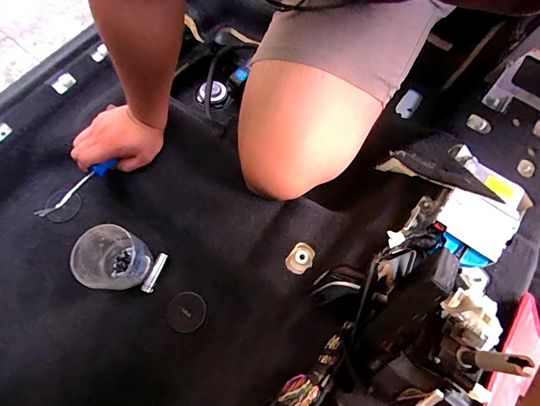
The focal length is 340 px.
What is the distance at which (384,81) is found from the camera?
485mm

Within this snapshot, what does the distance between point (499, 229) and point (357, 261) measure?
0.201 metres

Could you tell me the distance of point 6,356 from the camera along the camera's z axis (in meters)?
0.552

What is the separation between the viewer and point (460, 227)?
0.473 metres

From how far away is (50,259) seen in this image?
60.2 centimetres

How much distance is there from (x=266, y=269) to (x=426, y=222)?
0.831 feet

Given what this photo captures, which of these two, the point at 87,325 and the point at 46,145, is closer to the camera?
the point at 87,325

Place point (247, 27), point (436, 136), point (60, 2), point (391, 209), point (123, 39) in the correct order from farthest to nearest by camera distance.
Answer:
point (60, 2), point (247, 27), point (436, 136), point (391, 209), point (123, 39)

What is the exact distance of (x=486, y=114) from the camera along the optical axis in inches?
23.79

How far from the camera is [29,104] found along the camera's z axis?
0.614 meters

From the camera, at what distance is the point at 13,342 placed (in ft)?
1.840

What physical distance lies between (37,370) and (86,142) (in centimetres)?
36.1

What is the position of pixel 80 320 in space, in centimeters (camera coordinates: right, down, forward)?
(-30.9, 19.1, 57.0)

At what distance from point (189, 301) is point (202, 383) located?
0.118 metres

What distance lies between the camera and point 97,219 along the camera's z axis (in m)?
0.604

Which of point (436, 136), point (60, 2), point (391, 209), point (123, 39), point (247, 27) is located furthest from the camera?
point (60, 2)

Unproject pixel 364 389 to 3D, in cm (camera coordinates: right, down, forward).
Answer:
(10.7, 21.0, 39.2)

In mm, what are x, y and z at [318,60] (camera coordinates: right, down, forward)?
(65, -190, 448)

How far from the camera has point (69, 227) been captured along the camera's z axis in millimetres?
609

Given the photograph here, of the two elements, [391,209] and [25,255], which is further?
[25,255]

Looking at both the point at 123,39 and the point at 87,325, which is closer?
the point at 123,39

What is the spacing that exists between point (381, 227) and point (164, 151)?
0.392 m

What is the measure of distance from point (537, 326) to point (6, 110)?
91.2 cm
